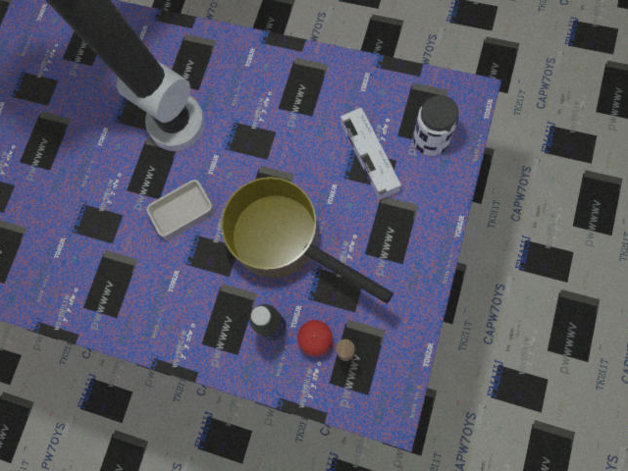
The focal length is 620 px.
- what is distance of the bottle at pixel <268, 322> to the camera
- 1.0 m
- From where this photo was taken, how far away is the box at pixel <370, 153>?
- 1.2 m
- depth of the tray at pixel <181, 210>
- 1.2 m
- What is the distance between the camera and the spot at pixel <201, 78>?
- 1.3 m
- Tell me the distance from the viewpoint to the jar at pixel <436, 125>.
- 1.1 m
